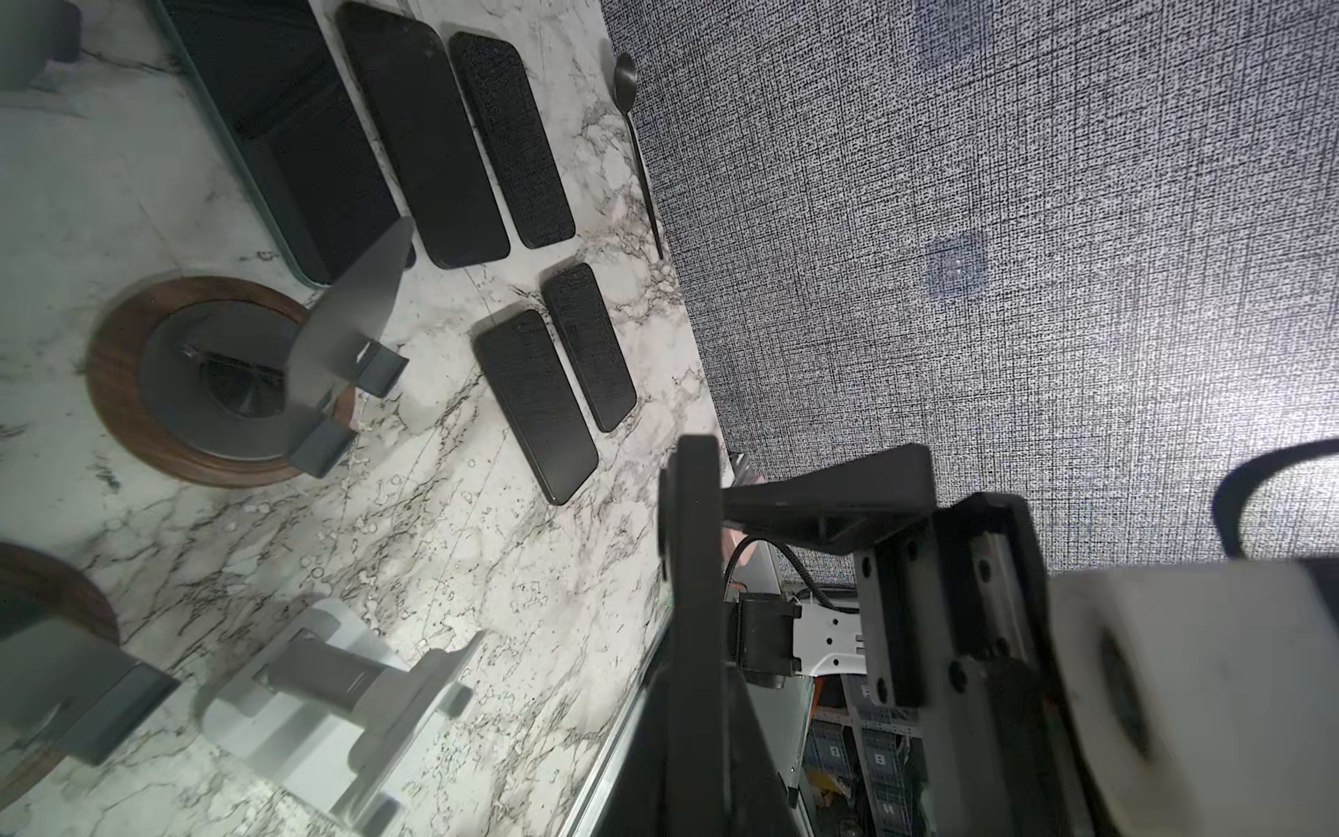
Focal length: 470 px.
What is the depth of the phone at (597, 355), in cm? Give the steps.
Physical size ≈ 14.5 cm
Opposite edges: (562, 271), (623, 417)
Size in pixels = √((623 − 562)² + (417 − 271)²) = 158 px
Distance = focal length × physical size / size in pixels = 470 × 14.5 / 158 = 43.1 cm
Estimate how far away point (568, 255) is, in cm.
44.4
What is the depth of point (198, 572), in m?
0.21
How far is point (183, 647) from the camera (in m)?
0.20
